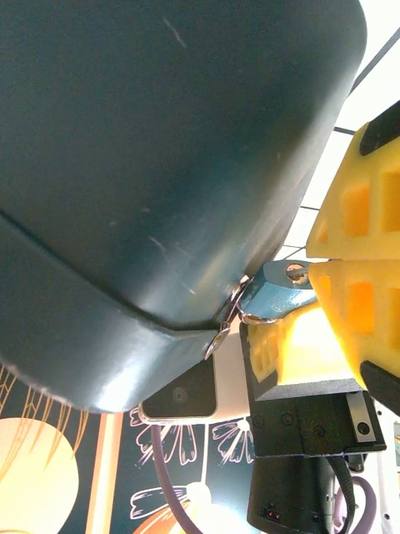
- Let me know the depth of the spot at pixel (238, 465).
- around 27.4 inches
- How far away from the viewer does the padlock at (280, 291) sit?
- around 4.5 inches
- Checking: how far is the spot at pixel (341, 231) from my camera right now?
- around 2.8 inches
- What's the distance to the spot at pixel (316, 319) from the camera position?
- around 4.8 inches
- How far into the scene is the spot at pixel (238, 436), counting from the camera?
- around 27.9 inches
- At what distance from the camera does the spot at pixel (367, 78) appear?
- around 6.2 inches
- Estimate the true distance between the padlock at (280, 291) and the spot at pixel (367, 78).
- around 4.8 inches
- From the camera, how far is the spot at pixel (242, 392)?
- around 7.5 inches
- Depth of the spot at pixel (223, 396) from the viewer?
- around 7.3 inches
